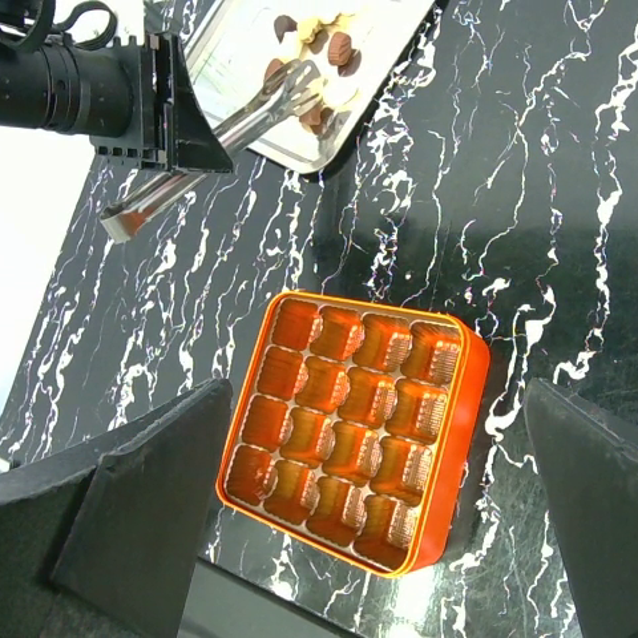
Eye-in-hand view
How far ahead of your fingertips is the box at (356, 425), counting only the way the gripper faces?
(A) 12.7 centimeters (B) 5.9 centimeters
(A)
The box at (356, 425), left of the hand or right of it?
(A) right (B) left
(B)
